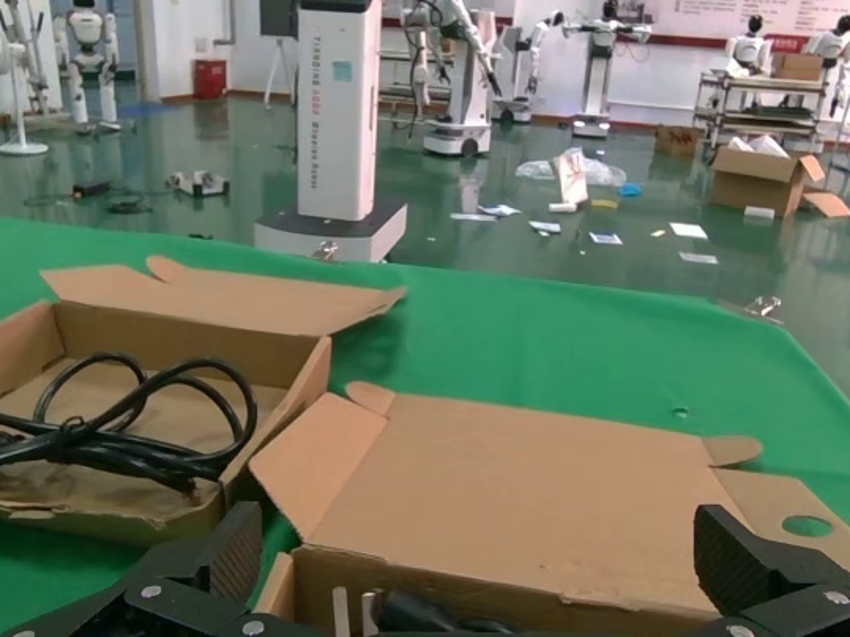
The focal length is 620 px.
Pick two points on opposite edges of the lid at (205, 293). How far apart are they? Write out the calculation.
True span ≈ 30.9 cm
Edge pixels: (41, 272), (376, 315)
Apparent span = √((376 − 41)² + (315 − 272)²) = 338 px
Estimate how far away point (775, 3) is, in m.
5.954
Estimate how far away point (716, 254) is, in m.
3.499
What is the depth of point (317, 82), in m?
2.502
